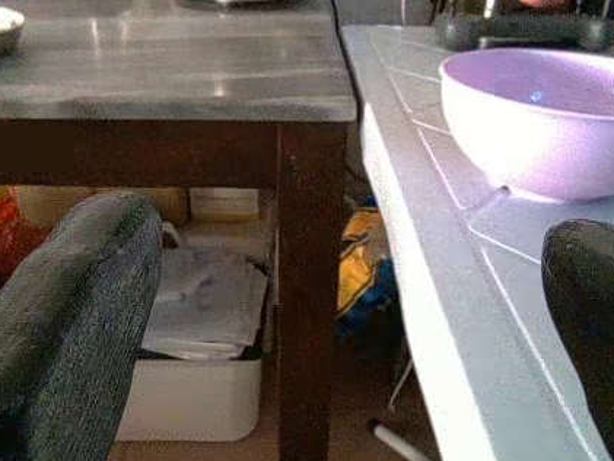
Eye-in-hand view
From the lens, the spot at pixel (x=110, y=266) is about 78mm away.
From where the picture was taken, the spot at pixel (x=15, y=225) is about 1111mm away.
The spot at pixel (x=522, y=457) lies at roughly 179mm from the camera.
